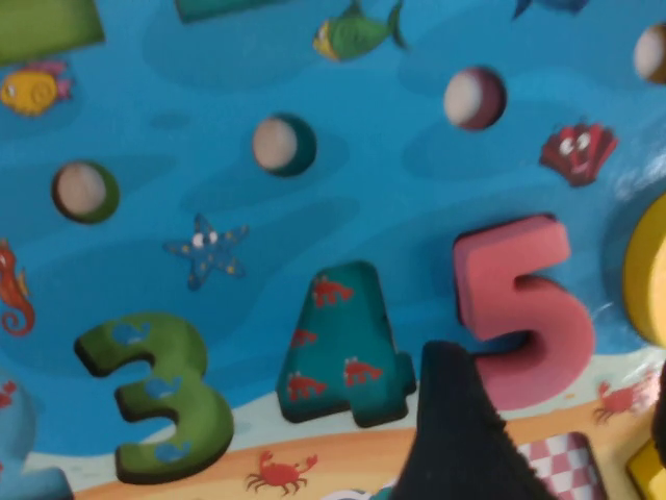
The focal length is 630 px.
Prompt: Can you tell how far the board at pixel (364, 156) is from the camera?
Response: 12.9 centimetres

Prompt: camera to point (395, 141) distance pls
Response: 12.9 centimetres

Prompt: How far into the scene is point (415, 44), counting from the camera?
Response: 12.5 centimetres

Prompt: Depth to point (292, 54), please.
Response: 12.4 centimetres

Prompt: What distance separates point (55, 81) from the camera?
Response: 12.1 centimetres

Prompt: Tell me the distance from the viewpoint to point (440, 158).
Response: 13.0 centimetres

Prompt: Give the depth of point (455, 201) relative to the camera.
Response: 13.3 centimetres

